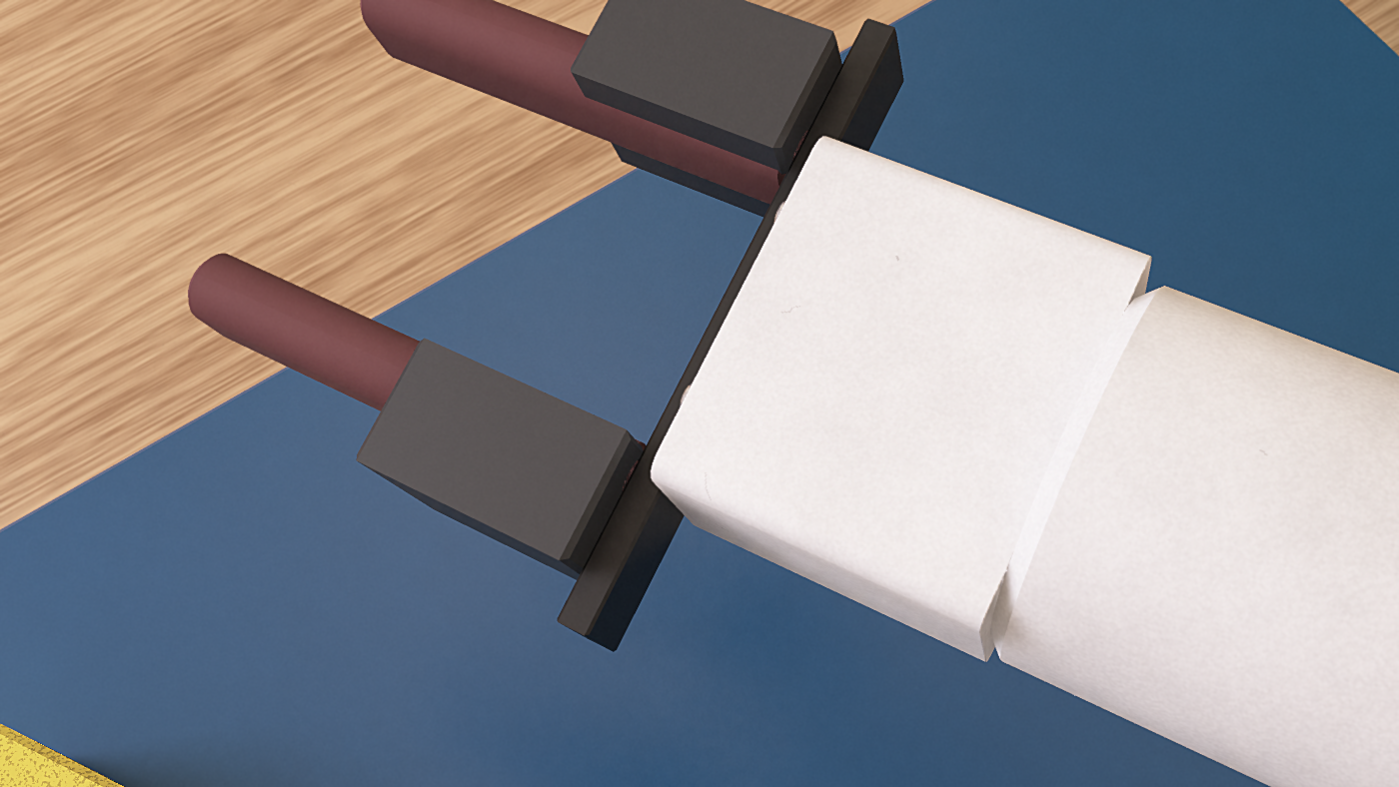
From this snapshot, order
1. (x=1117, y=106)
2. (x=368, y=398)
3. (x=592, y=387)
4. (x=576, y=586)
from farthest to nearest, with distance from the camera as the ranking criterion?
(x=1117, y=106)
(x=592, y=387)
(x=368, y=398)
(x=576, y=586)

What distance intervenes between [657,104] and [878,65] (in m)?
0.039

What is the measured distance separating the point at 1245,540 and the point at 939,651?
194 mm

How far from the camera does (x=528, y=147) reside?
59.27 inches

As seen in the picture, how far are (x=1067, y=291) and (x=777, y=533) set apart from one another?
0.057 meters

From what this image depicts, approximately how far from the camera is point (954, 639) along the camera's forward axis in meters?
0.248

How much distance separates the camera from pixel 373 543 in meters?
0.415

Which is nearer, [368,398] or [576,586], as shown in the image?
[576,586]

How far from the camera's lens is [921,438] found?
0.762 ft

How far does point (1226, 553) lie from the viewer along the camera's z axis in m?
0.209

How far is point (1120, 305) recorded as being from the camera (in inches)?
9.15

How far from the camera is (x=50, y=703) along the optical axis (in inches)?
15.74

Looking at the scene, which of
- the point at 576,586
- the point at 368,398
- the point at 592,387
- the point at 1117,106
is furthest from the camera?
the point at 1117,106

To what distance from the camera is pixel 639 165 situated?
0.296 metres

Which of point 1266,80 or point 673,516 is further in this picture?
point 1266,80

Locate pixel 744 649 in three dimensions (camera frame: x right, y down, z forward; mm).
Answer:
(12, 66, 398)

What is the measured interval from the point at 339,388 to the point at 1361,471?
167mm

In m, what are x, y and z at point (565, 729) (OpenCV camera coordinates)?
(-0.034, 0.085, 0.392)

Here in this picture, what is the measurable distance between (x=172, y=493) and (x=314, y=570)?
47 mm

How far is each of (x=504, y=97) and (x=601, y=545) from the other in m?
0.094

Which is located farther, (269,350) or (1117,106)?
(1117,106)

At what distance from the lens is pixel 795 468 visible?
9.25 inches

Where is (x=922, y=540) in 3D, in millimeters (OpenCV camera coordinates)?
(33, 22, 228)
